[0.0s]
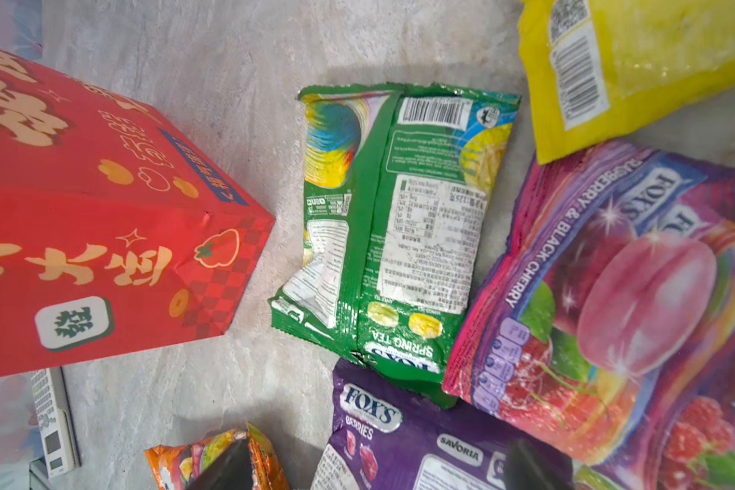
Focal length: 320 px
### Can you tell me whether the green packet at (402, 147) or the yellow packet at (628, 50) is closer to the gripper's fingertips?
green packet

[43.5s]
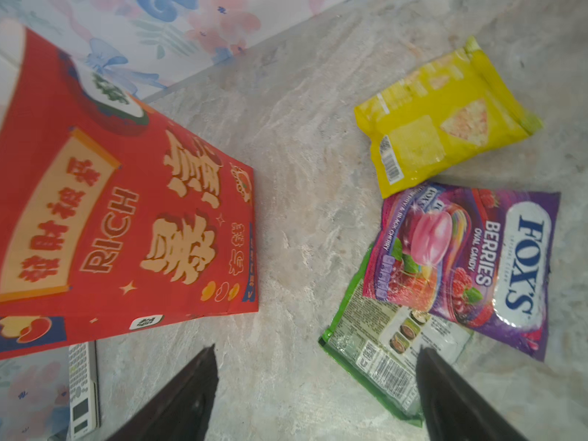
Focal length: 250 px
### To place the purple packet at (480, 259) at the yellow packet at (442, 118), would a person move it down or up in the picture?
up

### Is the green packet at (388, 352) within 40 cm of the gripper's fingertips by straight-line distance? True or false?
true

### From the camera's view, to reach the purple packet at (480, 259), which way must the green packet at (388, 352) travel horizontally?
right

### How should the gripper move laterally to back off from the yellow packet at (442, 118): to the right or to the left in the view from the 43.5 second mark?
left

